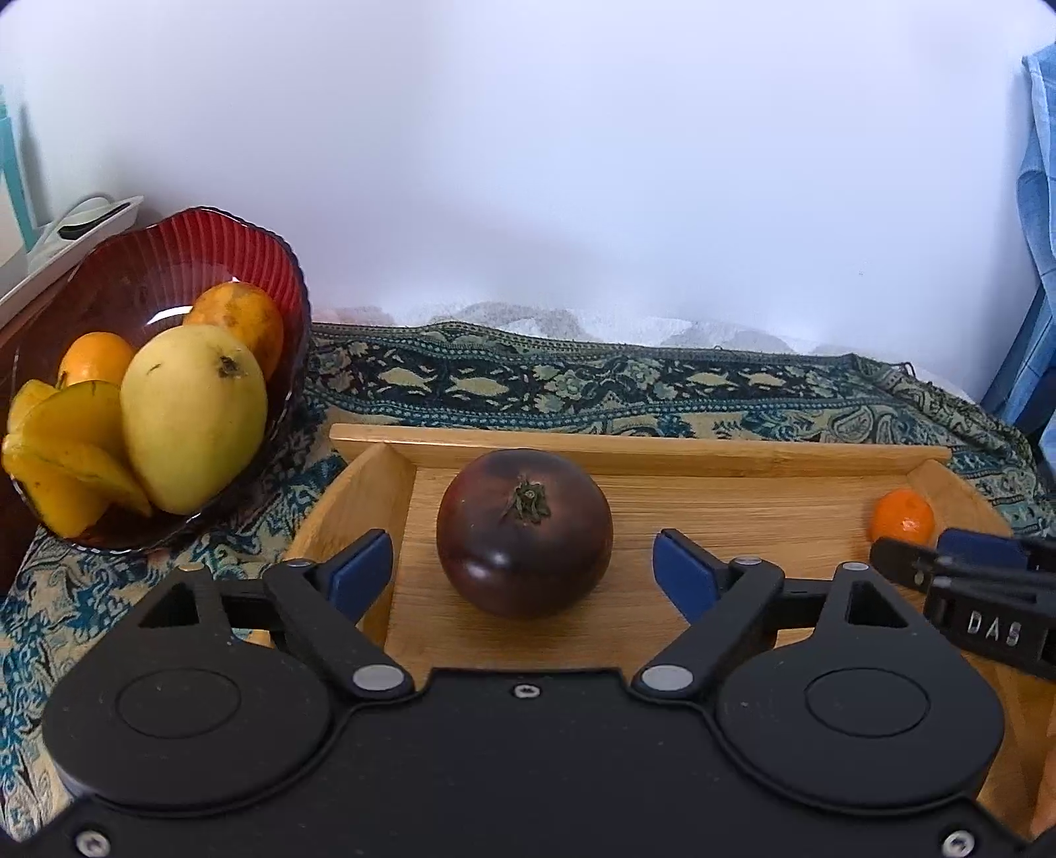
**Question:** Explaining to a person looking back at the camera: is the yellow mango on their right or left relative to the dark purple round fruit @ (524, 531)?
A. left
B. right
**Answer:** B

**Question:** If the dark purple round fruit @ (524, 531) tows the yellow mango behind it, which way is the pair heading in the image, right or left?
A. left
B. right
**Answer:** B

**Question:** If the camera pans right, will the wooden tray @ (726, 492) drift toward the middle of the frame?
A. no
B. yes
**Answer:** B

